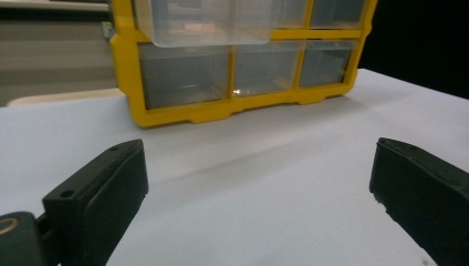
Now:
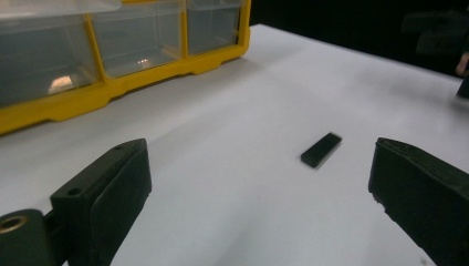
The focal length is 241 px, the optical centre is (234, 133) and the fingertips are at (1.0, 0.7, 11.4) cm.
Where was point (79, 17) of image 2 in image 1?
[228, 48]
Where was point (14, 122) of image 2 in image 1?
[168, 119]
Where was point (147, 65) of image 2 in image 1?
[263, 91]
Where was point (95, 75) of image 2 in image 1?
[225, 93]
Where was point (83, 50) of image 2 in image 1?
[220, 74]
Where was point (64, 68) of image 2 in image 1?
[201, 86]
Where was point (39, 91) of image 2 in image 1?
[185, 99]
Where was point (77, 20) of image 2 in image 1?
[226, 50]
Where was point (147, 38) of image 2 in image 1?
[263, 70]
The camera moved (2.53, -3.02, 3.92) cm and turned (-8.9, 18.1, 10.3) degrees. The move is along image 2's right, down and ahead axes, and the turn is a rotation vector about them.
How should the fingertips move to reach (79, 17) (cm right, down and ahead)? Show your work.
Same point in image 1: (228, 48)
Lens distortion: small
With the camera's turn undone = (228, 48) rotated by (8.9, -18.1, -10.3) degrees = (124, 5)
Shift in x = 124 - 79 = 45 px
Pixels from centre = 124 - 234 = -110 px
Depth = (focal length * move right - pixels from centre * move ahead) / shift = (241 * 2.53 - (-110) * 3.92) / 45 = (609.73 - (-431.2)) / 45 = 1040.93 / 45 = 23.1 cm
Right of the camera ~ -15.1 cm
Down from the camera ~ -11.2 cm
Offset = (right, down, depth) - fingertips = (-15.1, -11.2, 23.1) - (1.0, 0.7, 11.4) = (-16.1, -11.9, 11.7) cm
Between the fingers? no
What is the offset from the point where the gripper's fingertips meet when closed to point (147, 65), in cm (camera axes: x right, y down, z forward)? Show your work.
Same point in image 1: (263, 91)
Lens distortion: small
With the camera's turn undone = (263, 91) rotated by (8.9, -18.1, -10.3) degrees = (174, 52)
Shift in x = 174 - 147 = 27 px
Pixels from centre = 174 - 234 = -60 px
Depth = (focal length * move right - pixels from centre * move ahead) / shift = (241 * 2.53 - (-60) * 3.92) / 27 = (609.73 - (-235.2)) / 27 = 844.93 / 27 = 31.3 cm
Right of the camera = (x - centre x) * depth / focal length = (147 - 234) * 31.3 / 241 = -11.3 cm
Down from the camera = (y - centre y) * depth / focal length = (65 - 133) * 31.3 / 241 = -8.8 cm
Offset = (right, down, depth) - fingertips = (-11.3, -8.8, 31.3) - (1.0, 0.7, 11.4) = (-12.3, -9.5, 19.9) cm
Between the fingers? no
